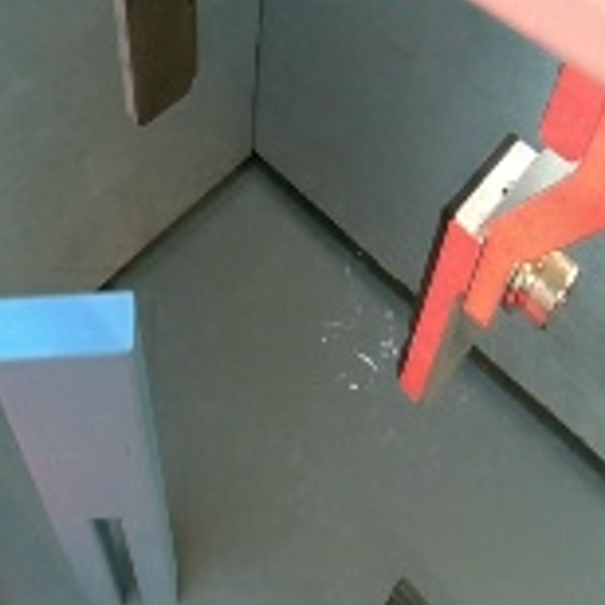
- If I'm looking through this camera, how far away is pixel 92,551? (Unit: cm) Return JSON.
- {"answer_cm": 22.9}
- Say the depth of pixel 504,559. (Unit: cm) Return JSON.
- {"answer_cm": 29.8}
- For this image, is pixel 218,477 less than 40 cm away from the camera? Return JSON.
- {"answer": true}
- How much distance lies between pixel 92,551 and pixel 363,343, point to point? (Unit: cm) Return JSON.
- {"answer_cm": 17.8}
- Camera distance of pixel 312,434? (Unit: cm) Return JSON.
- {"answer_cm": 32.2}
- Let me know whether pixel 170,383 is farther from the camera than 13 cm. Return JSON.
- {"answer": true}
